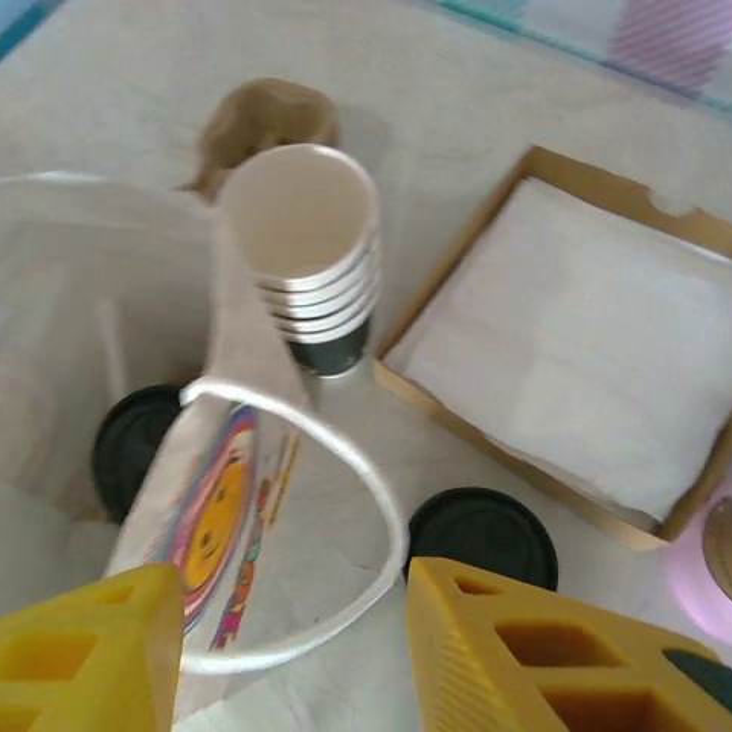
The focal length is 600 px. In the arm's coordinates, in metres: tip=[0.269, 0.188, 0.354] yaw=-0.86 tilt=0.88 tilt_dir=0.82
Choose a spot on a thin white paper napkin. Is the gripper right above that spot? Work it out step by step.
Thin white paper napkin: at (600, 343)
Where the gripper would land: (359, 622)
Gap right in the image ≈ 0.174 m
Gap up in the image ≈ 0.173 m
Image right, in the arm's axes = (cos(yaw), sin(yaw)) = (cos(-0.86), sin(-0.86)) = (0.652, -0.758)
Image up, in the arm's axes = (-sin(yaw), cos(yaw)) = (0.758, 0.652)
Move = gap right × image right + gap up × image up = 0.174 × (0.652, -0.758) + 0.173 × (0.758, 0.652) = (0.245, -0.019) m
New position = tip + move = (0.269, 0.188) + (0.245, -0.019) = (0.514, 0.169) m
Distance to move = √(0.245² + (-0.019)²) = 0.246 m
Lined up (within 0.02 m)? 0.246 ≥ 0.02, so no
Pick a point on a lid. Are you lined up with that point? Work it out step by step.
Lid: at (478, 526)
Where the gripper would land: (359, 622)
Gap right in the image ≈ 0.074 m
Gap up in the image ≈ 0.050 m
Image right, in the arm's axes = (cos(yaw), sin(yaw)) = (cos(-0.86), sin(-0.86)) = (0.652, -0.758)
Image up, in the arm's axes = (-sin(yaw), cos(yaw)) = (0.758, 0.652)
Move = gap right × image right + gap up × image up = 0.074 × (0.652, -0.758) + 0.050 × (0.758, 0.652) = (0.086, -0.023) m
New position = tip + move = (0.269, 0.188) + (0.086, -0.023) = (0.355, 0.165) m
Distance to move = √(0.086² + (-0.023)²) = 0.089 m
Lined up (within 0.02 m)? 0.089 ≥ 0.02, so no
